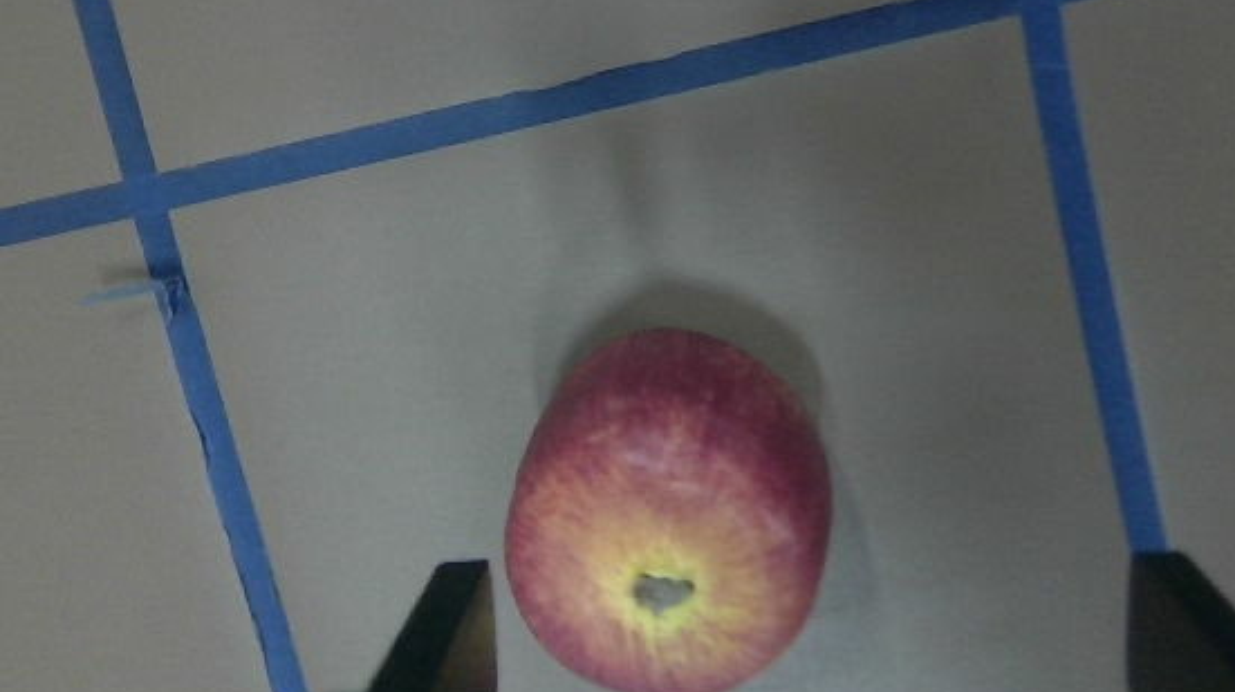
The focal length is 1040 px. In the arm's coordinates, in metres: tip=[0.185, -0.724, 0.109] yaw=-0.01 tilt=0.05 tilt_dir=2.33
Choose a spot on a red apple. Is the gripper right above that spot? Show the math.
Red apple: at (669, 516)
Spot straight below the gripper: (793, 454)
Offset right in the image ≈ -0.026 m
Offset up in the image ≈ -0.009 m
Image right, in the arm's axes = (cos(yaw), sin(yaw)) = (cos(-0.01), sin(-0.01)) = (1.000, -0.010)
Image up, in the arm's axes = (-sin(yaw), cos(yaw)) = (0.010, 1.000)
Move = offset right × image right + offset up × image up = -0.026 × (1.000, -0.010) + (-0.009) × (0.010, 1.000) = (-0.026, -0.009) m
Goal = tip + move = (0.185, -0.724) + (-0.026, -0.009) = (0.159, -0.733) m
Distance to move = √((-0.026)² + (-0.009)²) = 0.028 m
Lined up (within 0.02 m)? 0.028 ≥ 0.02, so no
